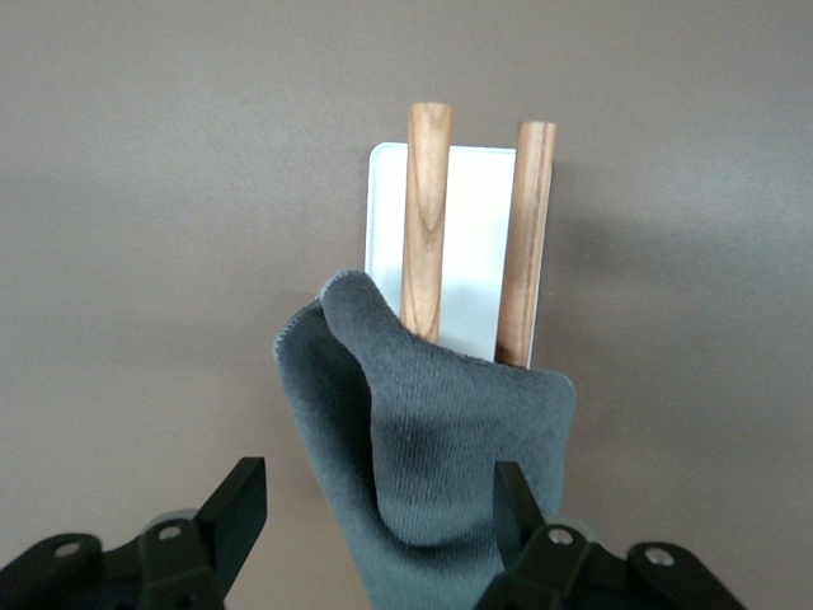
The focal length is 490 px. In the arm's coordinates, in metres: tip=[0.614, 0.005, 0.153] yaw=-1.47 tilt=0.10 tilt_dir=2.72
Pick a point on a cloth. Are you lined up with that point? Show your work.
Cloth: pixel (432, 432)
Spot straight below the gripper: (385, 469)
Error right in the picture ≈ 0.019 m
Error up in the picture ≈ 0.015 m
Picture right, in the arm's axes = (cos(yaw), sin(yaw)) = (cos(-1.47), sin(-1.47)) = (0.101, -0.995)
Picture up, in the arm's axes = (-sin(yaw), cos(yaw)) = (0.995, 0.101)
Move = error right * picture right + error up * picture up = 0.019 * (0.101, -0.995) + 0.015 * (0.995, 0.101) = (0.017, -0.017) m
Target = tip + move = (0.614, 0.005) + (0.017, -0.017) = (0.631, -0.012) m
Distance to move = sqrt(0.017^2 + (-0.017)^2) = 0.024 m
Lined up (within 0.02 m)? 0.024 >= 0.02, so no
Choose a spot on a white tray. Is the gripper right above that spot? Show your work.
White tray: pixel (478, 228)
Spot straight below the gripper: (385, 469)
Error right in the picture ≈ 0.045 m
Error up in the picture ≈ 0.086 m
Picture right, in the arm's axes = (cos(yaw), sin(yaw)) = (cos(-1.47), sin(-1.47)) = (0.101, -0.995)
Picture up, in the arm's axes = (-sin(yaw), cos(yaw)) = (0.995, 0.101)
Move = error right * picture right + error up * picture up = 0.045 * (0.101, -0.995) + 0.086 * (0.995, 0.101) = (0.090, -0.036) m
Target = tip + move = (0.614, 0.005) + (0.090, -0.036) = (0.704, -0.031) m
Distance to move = sqrt(0.090^2 + (-0.036)^2) = 0.097 m
Lined up (within 0.02 m)? 0.097 >= 0.02, so no
